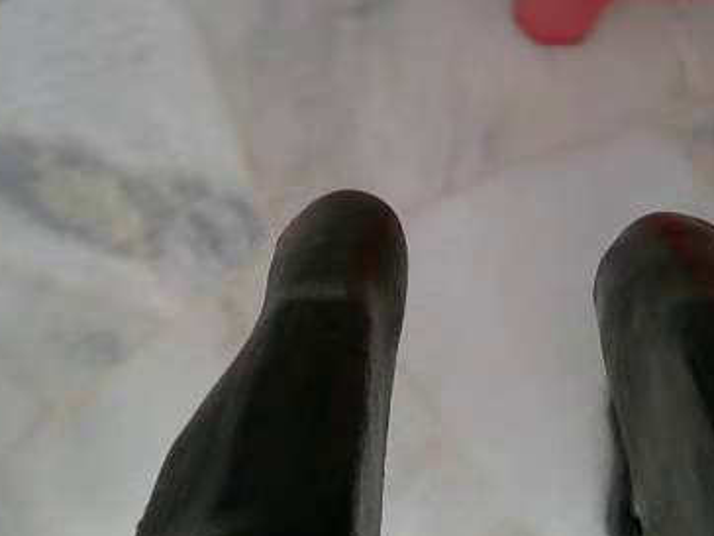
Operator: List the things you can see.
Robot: Two dark gripper fingers, a pale marbled surface, part of a red object
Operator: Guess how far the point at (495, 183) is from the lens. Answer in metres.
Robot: 0.638
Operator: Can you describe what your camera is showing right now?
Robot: Two dark, rounded gripper fingers reach over a pale, marble-like surface with grey and yellowish veining, and part of a red object shows at the top edge.
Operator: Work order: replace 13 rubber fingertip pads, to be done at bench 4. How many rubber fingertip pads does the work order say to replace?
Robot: The work order says to replace 13 rubber fingertip pads.
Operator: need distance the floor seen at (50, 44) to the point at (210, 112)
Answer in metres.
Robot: 0.162
